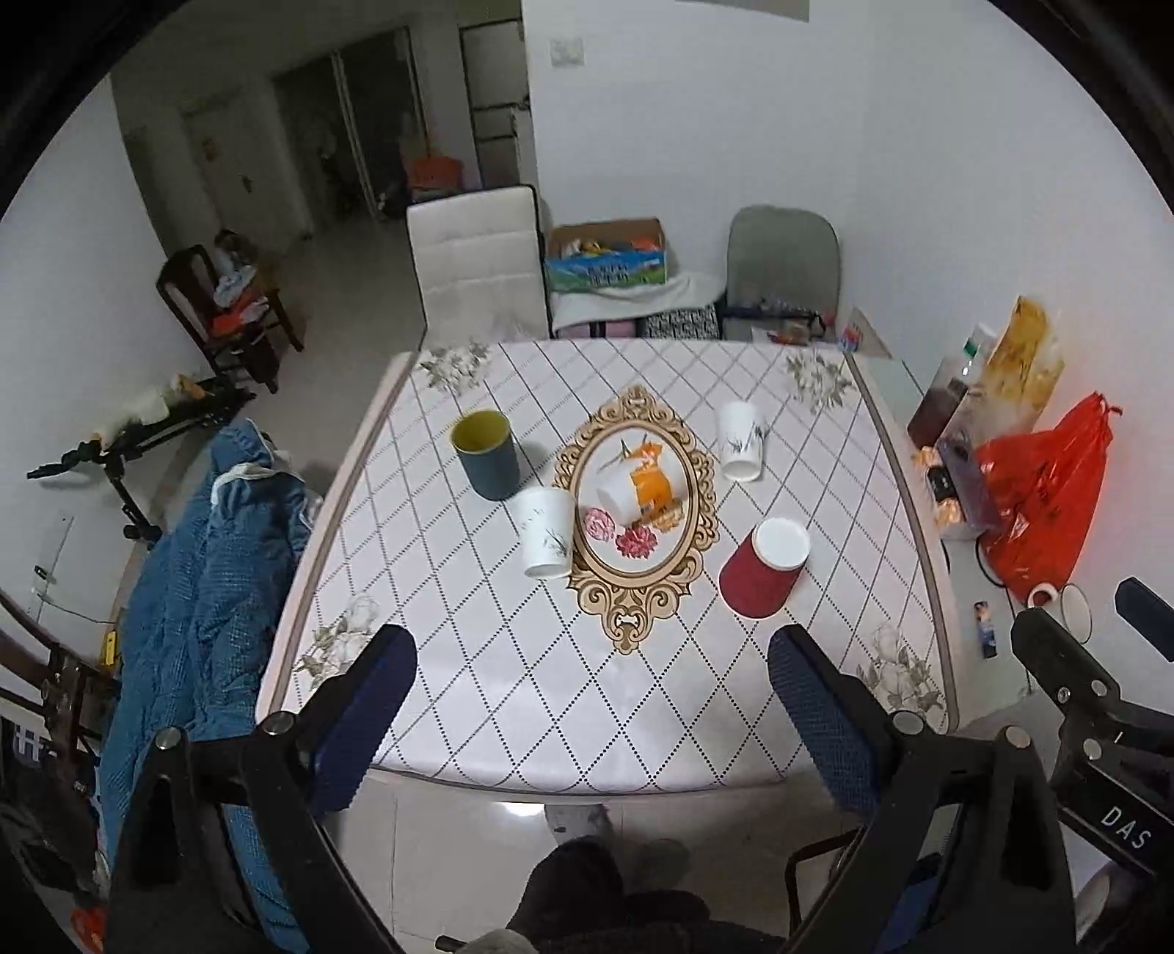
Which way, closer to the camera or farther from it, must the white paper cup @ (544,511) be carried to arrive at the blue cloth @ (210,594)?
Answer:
Farther
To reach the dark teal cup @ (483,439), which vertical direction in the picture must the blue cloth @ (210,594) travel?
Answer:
Up
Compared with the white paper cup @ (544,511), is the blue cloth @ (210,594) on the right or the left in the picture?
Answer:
Left
